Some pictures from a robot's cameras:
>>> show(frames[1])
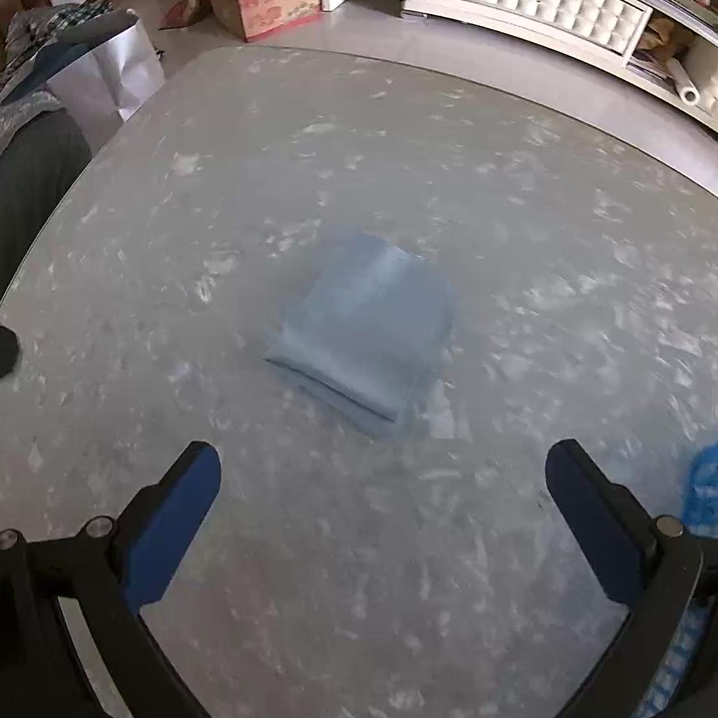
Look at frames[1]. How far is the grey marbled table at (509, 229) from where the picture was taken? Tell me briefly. The camera is 7.8 inches from the grey marbled table at (509, 229).
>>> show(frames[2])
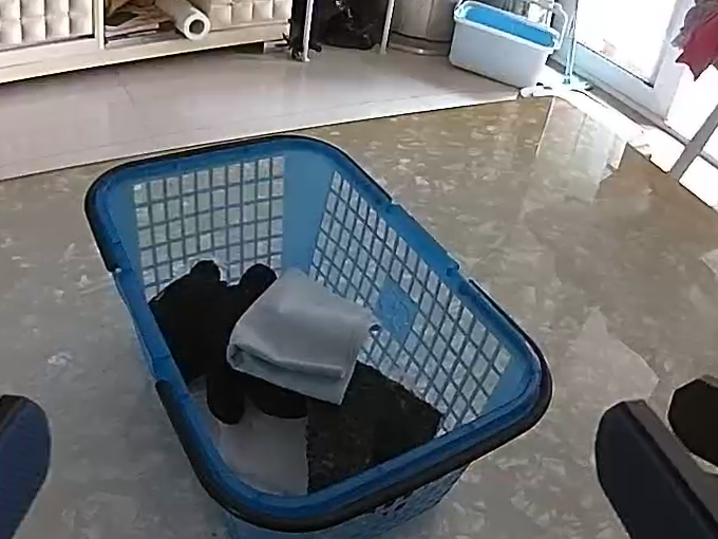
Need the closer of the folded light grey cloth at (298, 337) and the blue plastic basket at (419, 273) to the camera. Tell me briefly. The folded light grey cloth is closest.
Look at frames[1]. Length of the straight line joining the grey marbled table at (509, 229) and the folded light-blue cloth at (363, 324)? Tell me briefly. 3.9 inches or so.
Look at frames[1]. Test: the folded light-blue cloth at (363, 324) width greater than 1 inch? yes
